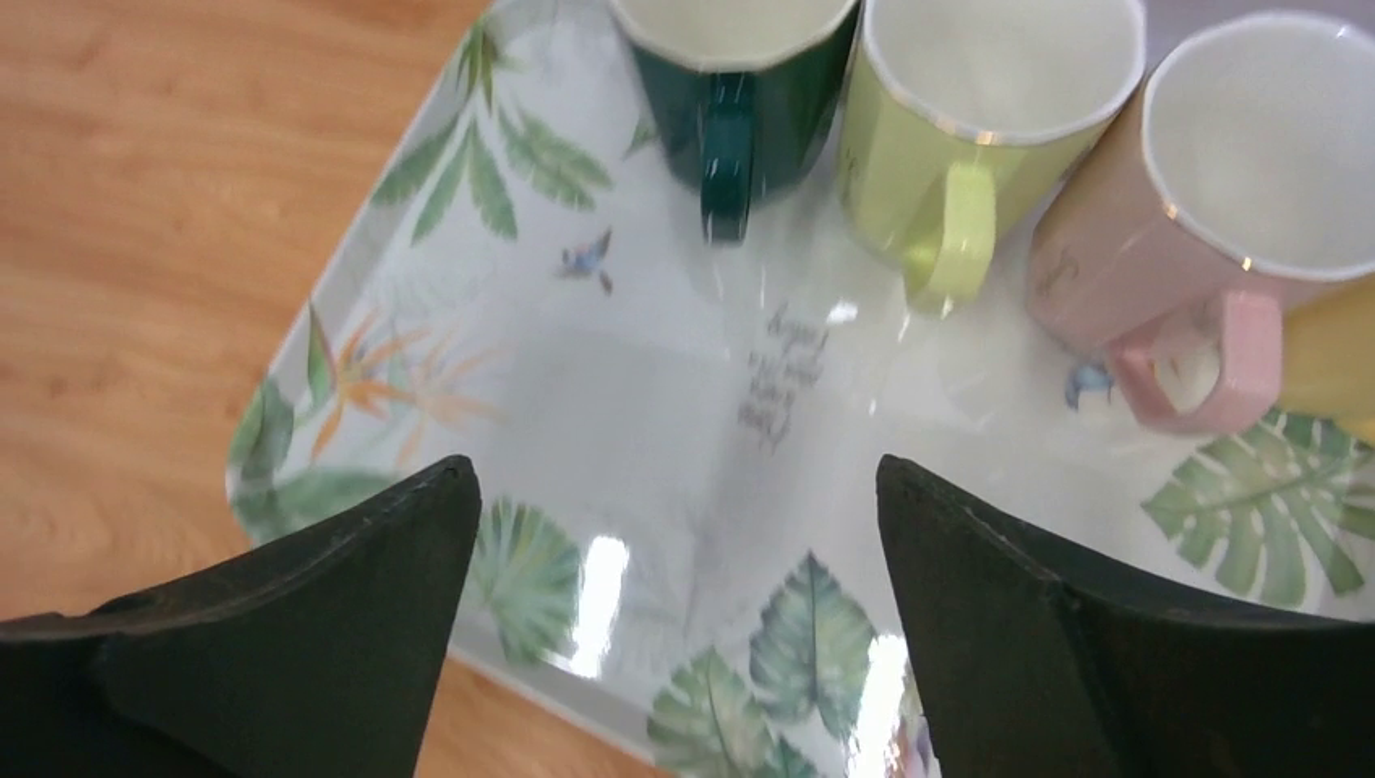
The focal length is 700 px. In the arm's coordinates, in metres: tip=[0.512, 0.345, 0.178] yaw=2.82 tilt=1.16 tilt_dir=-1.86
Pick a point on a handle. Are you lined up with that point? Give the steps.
Handle: pixel (728, 112)
Spot straight below the gripper: (702, 524)
Gap right in the image ≈ 0.018 m
Gap up in the image ≈ 0.122 m
Image right, in the arm's axes = (cos(yaw), sin(yaw)) = (cos(2.82), sin(2.82)) = (-0.949, 0.316)
Image up, in the arm's axes = (-sin(yaw), cos(yaw)) = (-0.316, -0.949)
Move = gap right × image right + gap up × image up = 0.018 × (-0.949, 0.316) + 0.122 × (-0.316, -0.949) = (-0.056, -0.110) m
Goal = tip + move = (0.512, 0.345) + (-0.056, -0.110) = (0.456, 0.235) m
Distance to move = √((-0.056)² + (-0.110)²) = 0.123 m
Lined up (within 0.02 m)? 0.123 ≥ 0.02, so no
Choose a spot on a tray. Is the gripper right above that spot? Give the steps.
Tray: pixel (675, 388)
Spot straight below the gripper: (702, 524)
Gap right in the image ≈ -0.010 m
Gap up in the image ≈ 0.059 m
Image right, in the arm's axes = (cos(yaw), sin(yaw)) = (cos(2.82), sin(2.82)) = (-0.949, 0.316)
Image up, in the arm's axes = (-sin(yaw), cos(yaw)) = (-0.316, -0.949)
Move = gap right × image right + gap up × image up = -0.010 × (-0.949, 0.316) + 0.059 × (-0.316, -0.949) = (-0.009, -0.059) m
Goal = tip + move = (0.512, 0.345) + (-0.009, -0.059) = (0.503, 0.286) m
Distance to move = √((-0.009)² + (-0.059)²) = 0.060 m
Lined up (within 0.02 m)? 0.060 ≥ 0.02, so no
